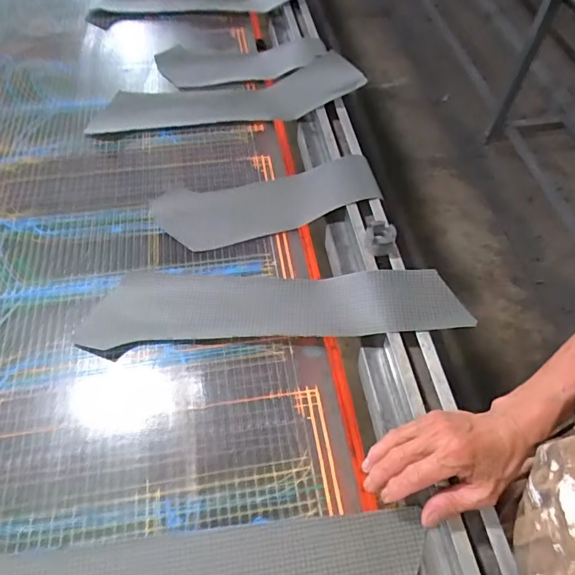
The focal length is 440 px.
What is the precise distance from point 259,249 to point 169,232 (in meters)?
0.13

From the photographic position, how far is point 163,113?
0.76 meters

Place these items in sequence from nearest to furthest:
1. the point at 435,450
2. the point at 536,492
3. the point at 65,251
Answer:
the point at 536,492, the point at 435,450, the point at 65,251

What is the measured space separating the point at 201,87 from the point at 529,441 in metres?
0.76

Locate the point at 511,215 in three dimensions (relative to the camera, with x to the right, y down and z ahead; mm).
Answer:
(811, -260, 1588)

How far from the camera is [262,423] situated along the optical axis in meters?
0.48

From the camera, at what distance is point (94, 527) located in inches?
16.69

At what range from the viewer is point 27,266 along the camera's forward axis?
1.944 ft

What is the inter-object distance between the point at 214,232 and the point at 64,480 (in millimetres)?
347

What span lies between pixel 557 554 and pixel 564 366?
0.17m

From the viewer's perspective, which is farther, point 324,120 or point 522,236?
point 522,236

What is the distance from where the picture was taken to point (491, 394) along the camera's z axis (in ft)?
4.23

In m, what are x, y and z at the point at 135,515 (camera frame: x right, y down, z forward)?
(-0.149, 0.224, 0.432)

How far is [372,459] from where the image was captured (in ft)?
1.43

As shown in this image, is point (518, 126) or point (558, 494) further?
point (518, 126)

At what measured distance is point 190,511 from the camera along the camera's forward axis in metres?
0.43

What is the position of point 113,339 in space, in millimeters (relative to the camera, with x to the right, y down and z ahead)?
(-208, 62, 527)

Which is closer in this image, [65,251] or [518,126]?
[65,251]

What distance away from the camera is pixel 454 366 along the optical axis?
1.33m

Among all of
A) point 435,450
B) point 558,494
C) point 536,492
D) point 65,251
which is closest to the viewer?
point 558,494

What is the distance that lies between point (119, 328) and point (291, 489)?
0.900 feet

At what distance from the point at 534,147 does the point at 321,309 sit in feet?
5.32

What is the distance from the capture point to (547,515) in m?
0.33
